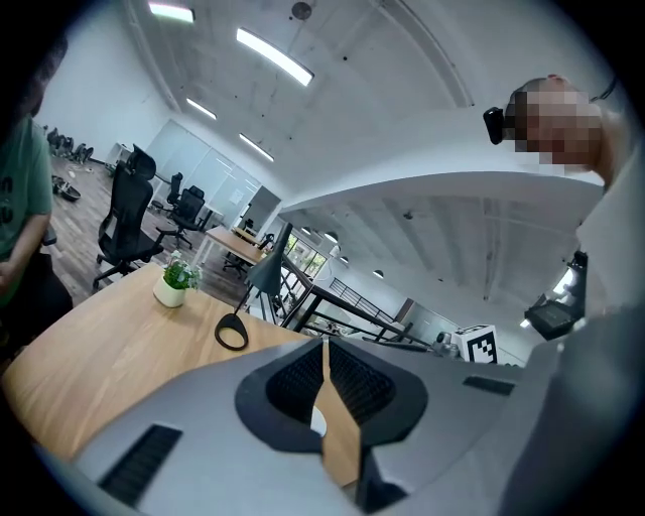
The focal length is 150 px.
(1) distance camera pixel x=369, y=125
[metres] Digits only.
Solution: 2.00
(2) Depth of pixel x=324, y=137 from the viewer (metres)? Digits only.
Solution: 2.84
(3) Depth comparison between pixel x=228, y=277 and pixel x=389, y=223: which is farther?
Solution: pixel x=389, y=223
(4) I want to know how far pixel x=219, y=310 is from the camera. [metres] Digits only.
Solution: 0.61
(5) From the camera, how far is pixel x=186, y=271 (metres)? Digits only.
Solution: 0.44
